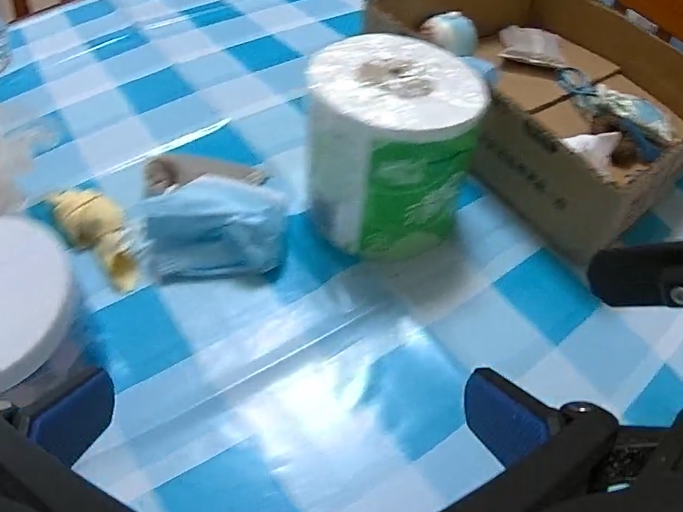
Report the longest visible dimension of the paper roll at 395,106. About 132 mm.
To pick up the paper roll at 395,106, how wide is it across? About 87 mm.
How far away does the paper roll at 395,106 sit from the point where this was shot? About 260 mm.
